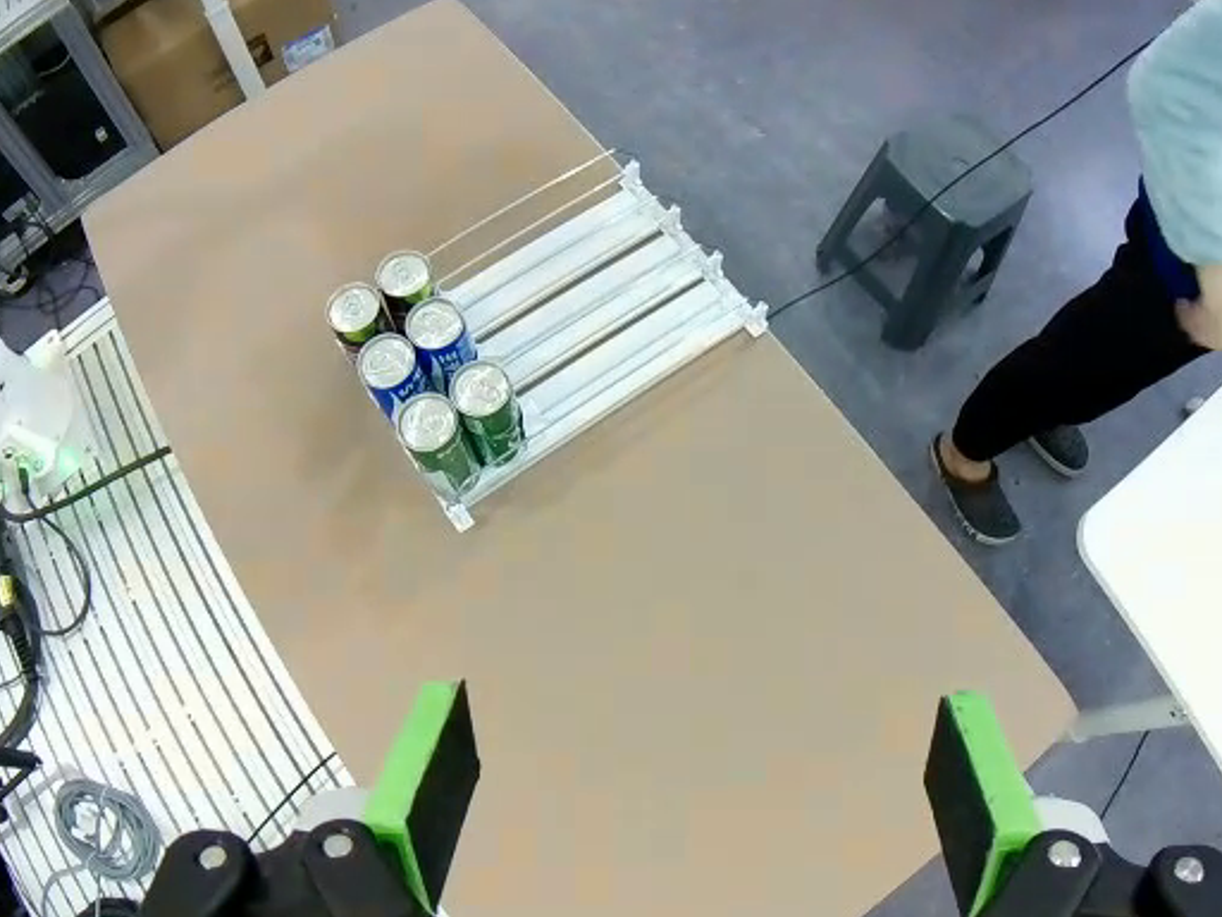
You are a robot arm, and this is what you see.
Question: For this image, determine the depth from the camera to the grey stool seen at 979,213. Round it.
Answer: About 61 inches.

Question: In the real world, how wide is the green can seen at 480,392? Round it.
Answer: That'd be about 2 inches.

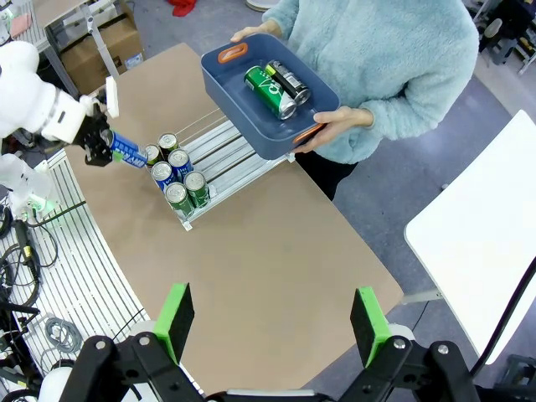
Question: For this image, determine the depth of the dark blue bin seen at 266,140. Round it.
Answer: About 22 inches.

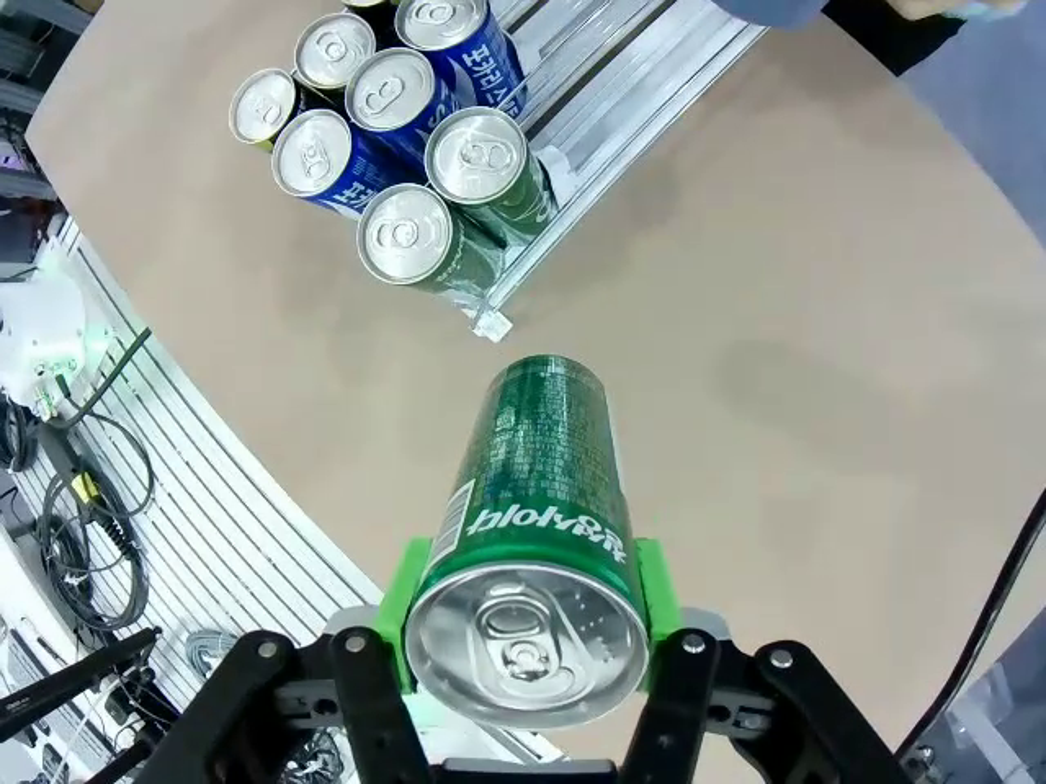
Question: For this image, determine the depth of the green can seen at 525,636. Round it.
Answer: About 4 inches.

